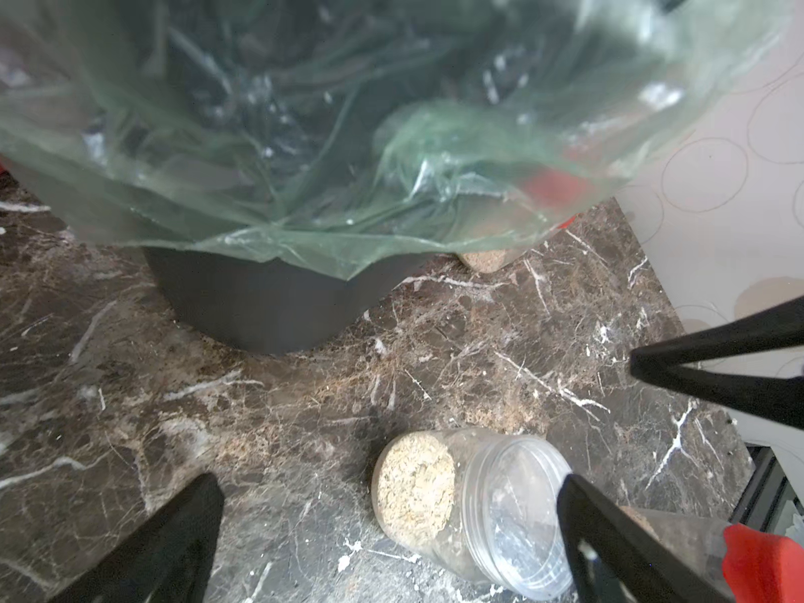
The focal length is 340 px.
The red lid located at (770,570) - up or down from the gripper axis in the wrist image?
Down
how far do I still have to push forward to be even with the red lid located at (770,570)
Approximately 65 mm
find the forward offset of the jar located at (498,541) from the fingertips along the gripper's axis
Approximately 26 mm
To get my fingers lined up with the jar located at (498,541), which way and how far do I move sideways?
Right 48 mm
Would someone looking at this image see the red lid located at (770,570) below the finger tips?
Yes
